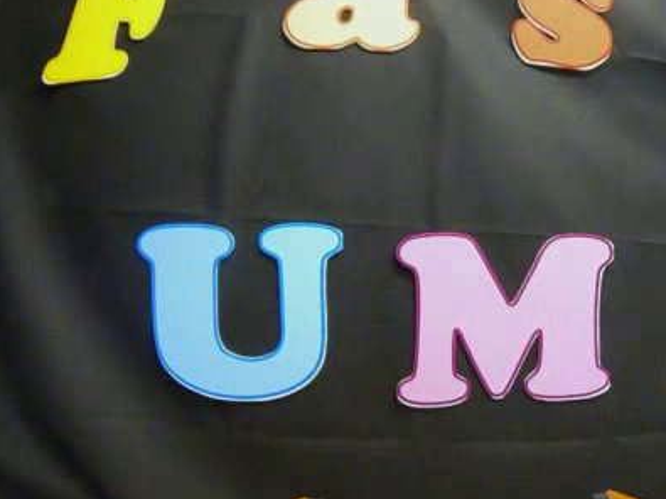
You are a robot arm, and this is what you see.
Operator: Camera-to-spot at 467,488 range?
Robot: 791 mm
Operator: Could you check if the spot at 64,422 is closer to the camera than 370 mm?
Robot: No
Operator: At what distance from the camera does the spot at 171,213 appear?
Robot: 860 mm
